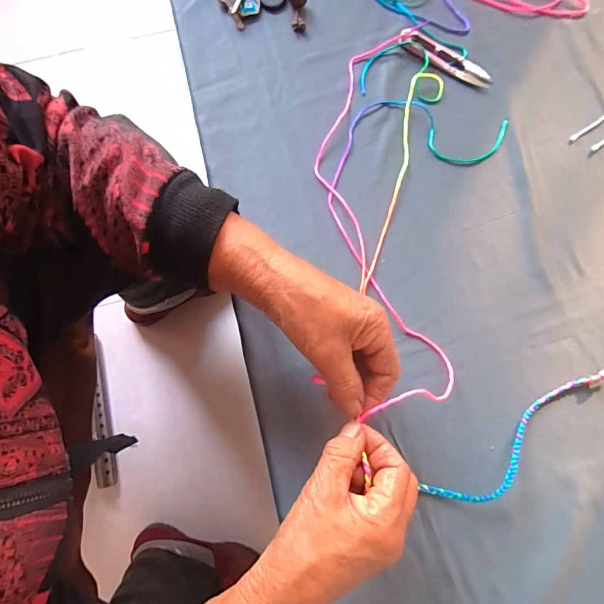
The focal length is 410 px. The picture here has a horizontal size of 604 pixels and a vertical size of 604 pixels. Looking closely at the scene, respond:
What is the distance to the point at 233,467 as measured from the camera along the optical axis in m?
0.73

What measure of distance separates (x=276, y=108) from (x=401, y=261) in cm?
19.9

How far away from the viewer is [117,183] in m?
0.27

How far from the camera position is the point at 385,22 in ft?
1.45

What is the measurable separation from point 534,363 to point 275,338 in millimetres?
230

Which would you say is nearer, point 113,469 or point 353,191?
point 353,191

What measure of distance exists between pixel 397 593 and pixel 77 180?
15.16 inches

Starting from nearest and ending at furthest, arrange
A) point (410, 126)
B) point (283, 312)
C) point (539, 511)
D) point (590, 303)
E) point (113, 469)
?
point (283, 312)
point (539, 511)
point (590, 303)
point (410, 126)
point (113, 469)

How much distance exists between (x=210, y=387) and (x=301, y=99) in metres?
0.56

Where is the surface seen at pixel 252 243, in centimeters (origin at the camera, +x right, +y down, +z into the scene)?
(-3.3, -3.8, 26.9)

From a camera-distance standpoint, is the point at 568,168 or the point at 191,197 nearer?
the point at 191,197

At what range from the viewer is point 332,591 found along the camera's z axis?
0.726ft

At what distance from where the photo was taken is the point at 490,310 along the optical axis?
0.37 m

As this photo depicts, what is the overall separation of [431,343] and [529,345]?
0.09m

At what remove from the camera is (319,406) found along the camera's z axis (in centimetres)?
34.2

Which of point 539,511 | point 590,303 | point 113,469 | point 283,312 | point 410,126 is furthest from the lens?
point 113,469

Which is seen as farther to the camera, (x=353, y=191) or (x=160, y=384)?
(x=160, y=384)

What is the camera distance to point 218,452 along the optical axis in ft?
2.42

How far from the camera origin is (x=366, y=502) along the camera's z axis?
24.1cm

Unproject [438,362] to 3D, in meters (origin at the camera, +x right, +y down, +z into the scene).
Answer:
(0.120, 0.054, 0.355)

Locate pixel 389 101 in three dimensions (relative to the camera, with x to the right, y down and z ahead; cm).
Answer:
(8.7, -20.0, 41.5)

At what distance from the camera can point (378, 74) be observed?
424mm

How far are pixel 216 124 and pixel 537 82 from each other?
0.33m
